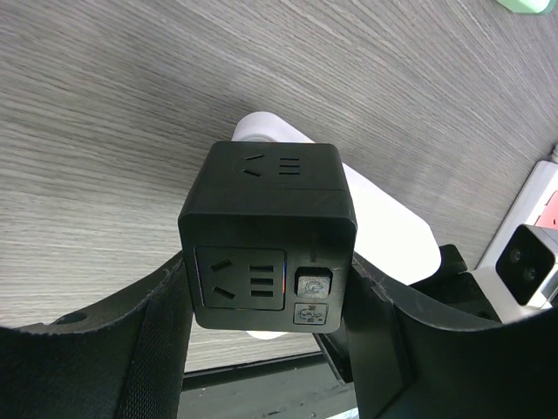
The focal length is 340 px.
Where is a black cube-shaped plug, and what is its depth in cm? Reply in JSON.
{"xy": [268, 222], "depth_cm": 10.8}
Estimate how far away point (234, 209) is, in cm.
10.9
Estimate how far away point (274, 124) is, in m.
0.184
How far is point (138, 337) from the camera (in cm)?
7.7
